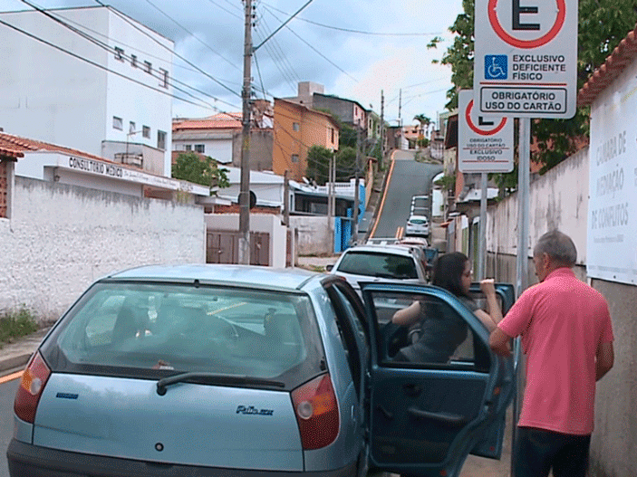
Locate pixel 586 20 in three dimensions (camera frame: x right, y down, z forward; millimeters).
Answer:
(4437, -3613, 12900)

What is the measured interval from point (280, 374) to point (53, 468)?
1.15 metres

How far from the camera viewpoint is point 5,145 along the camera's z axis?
18.4m

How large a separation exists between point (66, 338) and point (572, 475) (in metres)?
2.72

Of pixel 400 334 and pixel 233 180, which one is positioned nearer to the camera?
pixel 400 334

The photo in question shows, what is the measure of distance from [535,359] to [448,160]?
50740 millimetres

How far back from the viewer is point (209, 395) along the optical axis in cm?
363

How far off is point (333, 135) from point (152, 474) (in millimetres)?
69689

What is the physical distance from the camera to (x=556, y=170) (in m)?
8.92

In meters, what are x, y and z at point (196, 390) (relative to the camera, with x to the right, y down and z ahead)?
(-0.57, 0.71, 3.64)

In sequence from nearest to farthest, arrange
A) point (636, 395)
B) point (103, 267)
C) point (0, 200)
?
point (636, 395) < point (0, 200) < point (103, 267)

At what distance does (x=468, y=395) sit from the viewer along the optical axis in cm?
479

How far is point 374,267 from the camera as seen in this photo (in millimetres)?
13520

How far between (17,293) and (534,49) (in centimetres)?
1064

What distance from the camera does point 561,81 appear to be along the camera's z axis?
4946 mm

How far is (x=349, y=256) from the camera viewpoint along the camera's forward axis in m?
13.7

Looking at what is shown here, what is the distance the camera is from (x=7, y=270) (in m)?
12.9

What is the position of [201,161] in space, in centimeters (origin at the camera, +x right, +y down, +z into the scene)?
(-656, -432, 4402)

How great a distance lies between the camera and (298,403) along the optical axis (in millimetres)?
3619

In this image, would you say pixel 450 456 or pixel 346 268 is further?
pixel 346 268

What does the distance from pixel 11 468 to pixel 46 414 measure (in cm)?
33

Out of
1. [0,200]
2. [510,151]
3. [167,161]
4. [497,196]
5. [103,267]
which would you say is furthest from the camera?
[167,161]

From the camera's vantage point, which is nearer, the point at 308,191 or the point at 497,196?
the point at 497,196
